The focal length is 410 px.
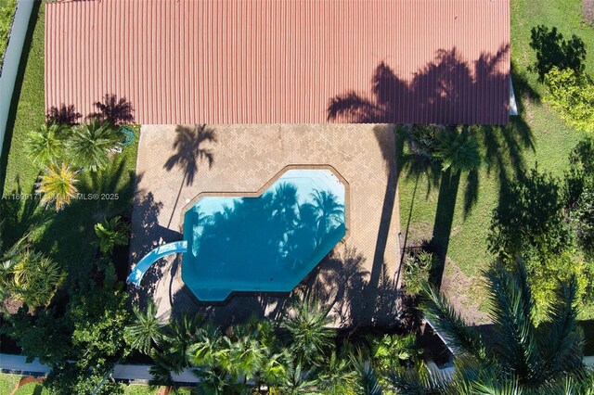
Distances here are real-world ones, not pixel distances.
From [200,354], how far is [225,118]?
32.9 feet

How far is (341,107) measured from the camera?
18.5 meters

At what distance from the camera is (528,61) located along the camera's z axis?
20922 mm

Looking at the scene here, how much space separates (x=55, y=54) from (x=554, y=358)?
73.4 ft

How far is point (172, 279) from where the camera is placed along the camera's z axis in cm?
2089

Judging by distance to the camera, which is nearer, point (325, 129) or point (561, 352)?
point (561, 352)

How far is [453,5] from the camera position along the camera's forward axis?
1816 centimetres

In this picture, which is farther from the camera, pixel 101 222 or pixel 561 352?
pixel 101 222

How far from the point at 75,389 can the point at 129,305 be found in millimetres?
4345

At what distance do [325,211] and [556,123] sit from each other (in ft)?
40.8

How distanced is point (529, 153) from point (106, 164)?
20.6 metres

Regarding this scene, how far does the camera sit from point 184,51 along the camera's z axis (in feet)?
59.8

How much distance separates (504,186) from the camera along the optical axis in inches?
814

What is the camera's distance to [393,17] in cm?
1812

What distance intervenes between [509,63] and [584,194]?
7274 millimetres

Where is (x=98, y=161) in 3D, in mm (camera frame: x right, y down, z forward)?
(-8891, -1603, 18547)

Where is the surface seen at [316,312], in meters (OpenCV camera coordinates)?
(0.86, 4.98, 17.81)

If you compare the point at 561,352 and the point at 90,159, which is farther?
the point at 90,159

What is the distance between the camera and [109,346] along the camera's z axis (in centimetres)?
1788

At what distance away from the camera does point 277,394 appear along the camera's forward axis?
16.4 m

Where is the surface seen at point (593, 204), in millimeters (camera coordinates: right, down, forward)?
(13978, 328, 19484)
